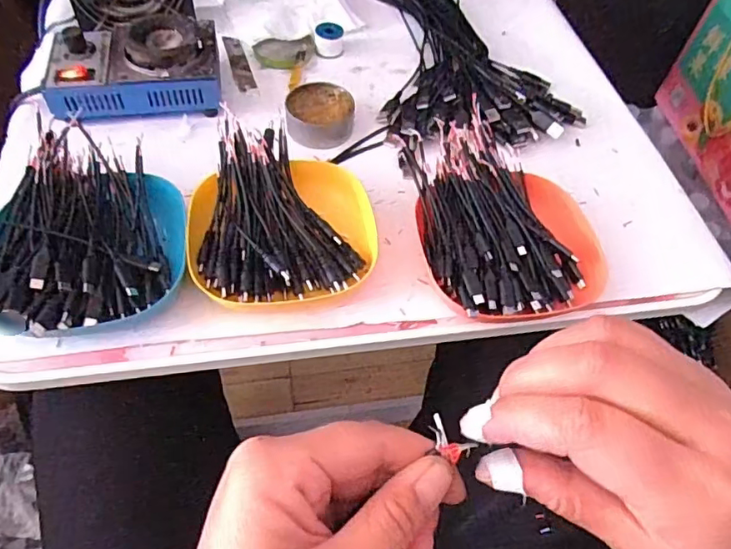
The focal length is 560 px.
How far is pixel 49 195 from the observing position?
41.0 centimetres

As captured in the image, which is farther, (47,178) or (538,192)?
(538,192)

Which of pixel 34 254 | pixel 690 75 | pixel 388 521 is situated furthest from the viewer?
pixel 690 75

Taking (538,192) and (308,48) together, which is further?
(308,48)

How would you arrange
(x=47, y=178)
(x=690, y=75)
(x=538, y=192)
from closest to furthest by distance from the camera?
(x=47, y=178) → (x=538, y=192) → (x=690, y=75)

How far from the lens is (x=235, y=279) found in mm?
389

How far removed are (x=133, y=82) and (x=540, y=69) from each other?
0.410 metres

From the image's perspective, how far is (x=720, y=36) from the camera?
2.846 feet

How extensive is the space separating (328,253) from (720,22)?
2.698 feet

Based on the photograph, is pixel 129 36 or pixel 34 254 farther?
pixel 129 36

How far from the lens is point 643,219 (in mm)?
485

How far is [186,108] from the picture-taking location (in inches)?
20.27

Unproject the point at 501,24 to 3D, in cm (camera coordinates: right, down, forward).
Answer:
(15.9, -29.1, 64.8)

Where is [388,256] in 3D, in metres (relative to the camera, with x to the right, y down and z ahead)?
(0.018, -0.015, 0.451)

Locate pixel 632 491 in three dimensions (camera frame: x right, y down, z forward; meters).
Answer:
(0.081, 0.065, 0.168)

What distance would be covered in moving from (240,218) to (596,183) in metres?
0.322

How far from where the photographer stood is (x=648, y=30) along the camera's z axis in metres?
0.947

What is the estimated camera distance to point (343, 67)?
59.3cm

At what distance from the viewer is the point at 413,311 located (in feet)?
1.379

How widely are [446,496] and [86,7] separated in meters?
0.594

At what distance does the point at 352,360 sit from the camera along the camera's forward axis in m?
0.946

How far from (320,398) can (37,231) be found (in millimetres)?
604

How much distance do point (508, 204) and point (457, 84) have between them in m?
0.169
